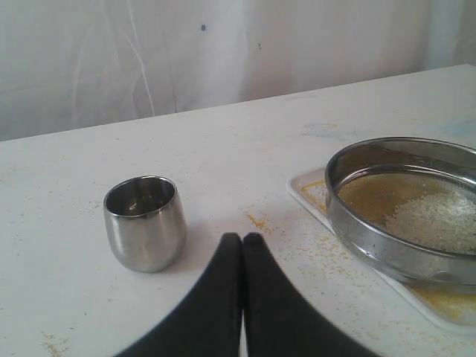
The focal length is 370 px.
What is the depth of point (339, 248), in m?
0.374
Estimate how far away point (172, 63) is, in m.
0.740
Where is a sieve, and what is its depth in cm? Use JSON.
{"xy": [400, 202], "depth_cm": 42.4}
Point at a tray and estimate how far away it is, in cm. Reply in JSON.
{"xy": [450, 312], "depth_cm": 30.0}
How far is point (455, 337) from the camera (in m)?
0.279
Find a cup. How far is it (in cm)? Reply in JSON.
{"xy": [146, 227], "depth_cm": 32.2}
